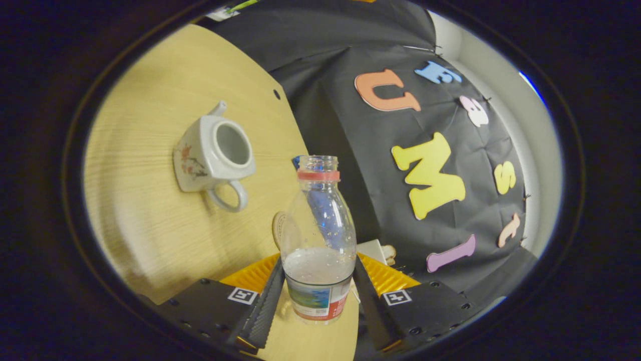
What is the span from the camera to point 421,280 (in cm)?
50.8

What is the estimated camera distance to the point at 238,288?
0.062 m

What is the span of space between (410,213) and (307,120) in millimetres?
662

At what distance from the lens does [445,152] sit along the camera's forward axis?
567 millimetres

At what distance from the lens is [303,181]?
10.6 centimetres

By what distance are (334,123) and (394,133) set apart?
276mm

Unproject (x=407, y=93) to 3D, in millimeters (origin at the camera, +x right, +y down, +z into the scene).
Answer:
(456, -548, 622)

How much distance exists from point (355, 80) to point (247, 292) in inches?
36.90

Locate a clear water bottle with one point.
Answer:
(318, 236)

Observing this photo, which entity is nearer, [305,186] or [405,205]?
[305,186]

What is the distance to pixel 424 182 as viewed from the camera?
58.2 centimetres

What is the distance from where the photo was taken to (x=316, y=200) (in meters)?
0.103

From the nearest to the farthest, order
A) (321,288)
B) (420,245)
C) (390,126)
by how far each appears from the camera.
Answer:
(321,288) < (420,245) < (390,126)

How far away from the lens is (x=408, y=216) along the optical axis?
0.585 meters

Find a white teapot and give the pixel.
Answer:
[213, 155]

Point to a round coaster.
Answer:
[276, 227]

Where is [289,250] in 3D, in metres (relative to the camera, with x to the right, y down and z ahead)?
(-0.022, 0.052, 0.100)

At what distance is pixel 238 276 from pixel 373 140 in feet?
2.258

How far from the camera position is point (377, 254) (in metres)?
0.465

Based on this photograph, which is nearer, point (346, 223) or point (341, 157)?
point (346, 223)
